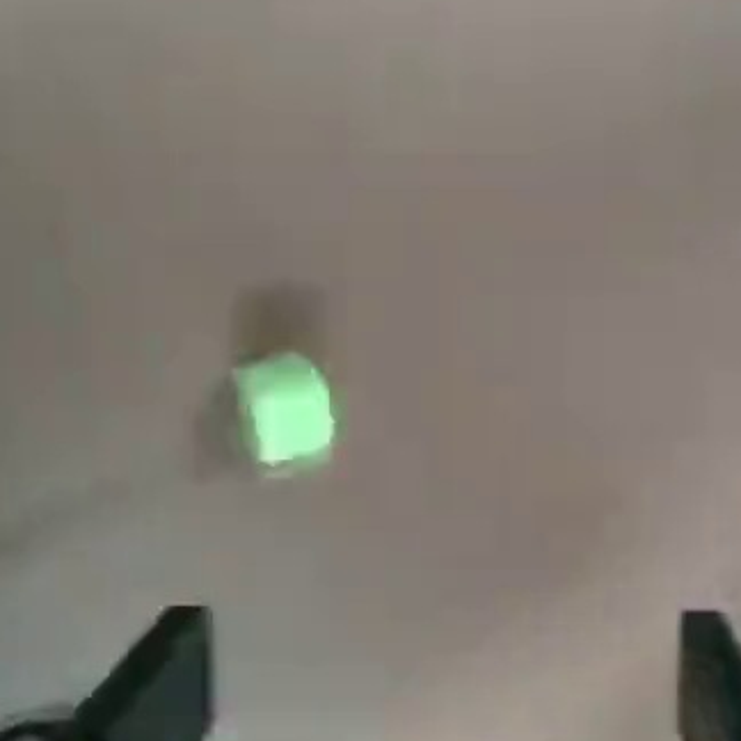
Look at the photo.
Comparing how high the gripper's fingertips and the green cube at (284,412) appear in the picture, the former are lower.
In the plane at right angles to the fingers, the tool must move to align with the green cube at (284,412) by 5 centimetres to the left and 2 centimetres up.
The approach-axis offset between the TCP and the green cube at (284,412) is 9 centimetres.
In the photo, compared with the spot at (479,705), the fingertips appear higher.
